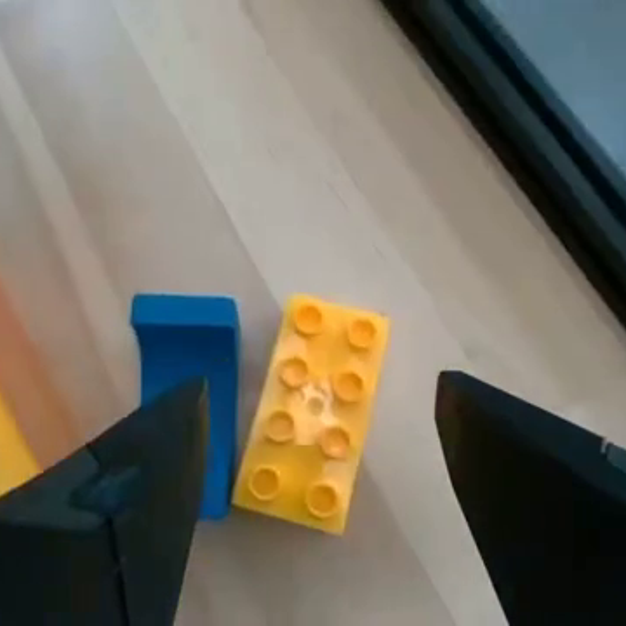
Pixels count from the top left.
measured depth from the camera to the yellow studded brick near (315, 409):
167 millimeters
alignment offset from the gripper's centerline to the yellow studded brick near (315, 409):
3 millimeters to the right; 29 millimeters down
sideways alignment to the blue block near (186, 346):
34 millimeters to the left
